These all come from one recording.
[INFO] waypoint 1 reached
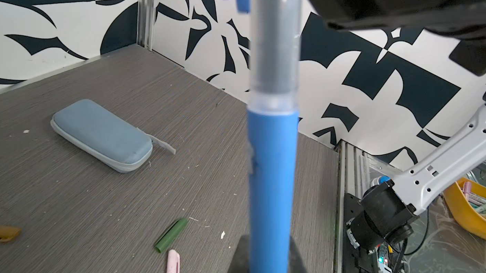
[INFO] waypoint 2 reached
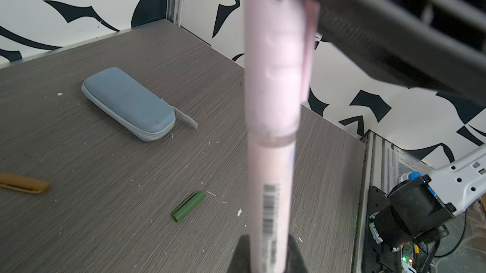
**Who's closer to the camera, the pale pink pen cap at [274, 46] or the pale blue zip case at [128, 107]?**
The pale pink pen cap

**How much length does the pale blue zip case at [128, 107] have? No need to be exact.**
About 18 cm

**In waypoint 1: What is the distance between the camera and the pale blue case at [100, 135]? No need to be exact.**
About 41 cm

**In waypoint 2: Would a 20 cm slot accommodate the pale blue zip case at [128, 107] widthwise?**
Yep

